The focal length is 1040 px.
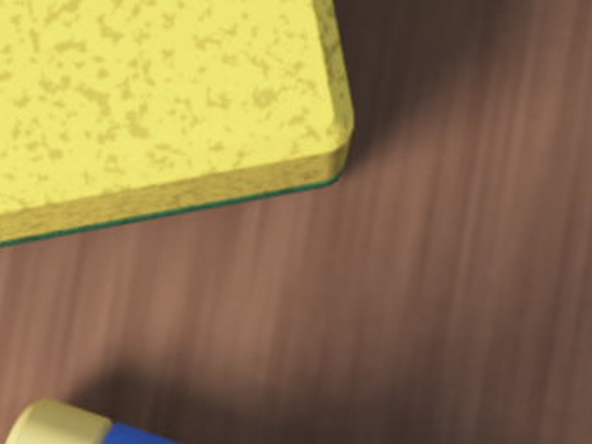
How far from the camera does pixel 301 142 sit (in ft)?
0.32

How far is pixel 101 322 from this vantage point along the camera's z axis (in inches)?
5.06

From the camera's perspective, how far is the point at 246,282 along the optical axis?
5.07 inches

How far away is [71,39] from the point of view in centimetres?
9.8

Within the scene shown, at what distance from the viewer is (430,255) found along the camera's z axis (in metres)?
0.13

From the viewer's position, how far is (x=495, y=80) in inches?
5.13

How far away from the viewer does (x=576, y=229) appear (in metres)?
0.13

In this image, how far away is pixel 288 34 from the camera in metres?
0.10

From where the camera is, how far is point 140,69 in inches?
3.85
